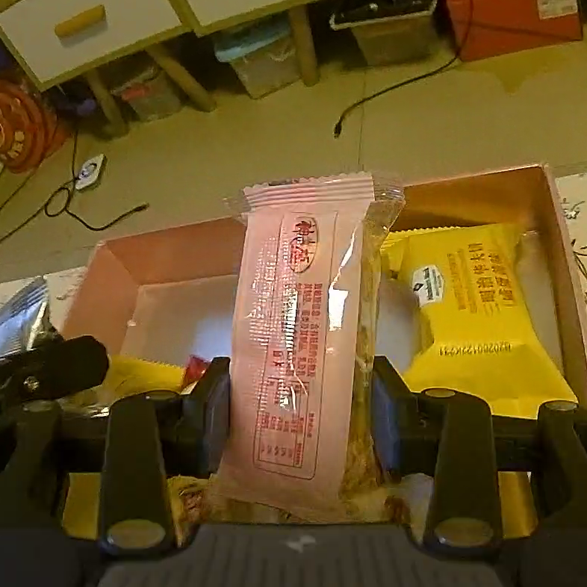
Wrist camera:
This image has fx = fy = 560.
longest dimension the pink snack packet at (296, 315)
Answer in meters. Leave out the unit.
0.081
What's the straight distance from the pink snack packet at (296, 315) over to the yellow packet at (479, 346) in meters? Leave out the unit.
0.080
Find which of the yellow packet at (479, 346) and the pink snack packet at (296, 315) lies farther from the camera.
yellow packet
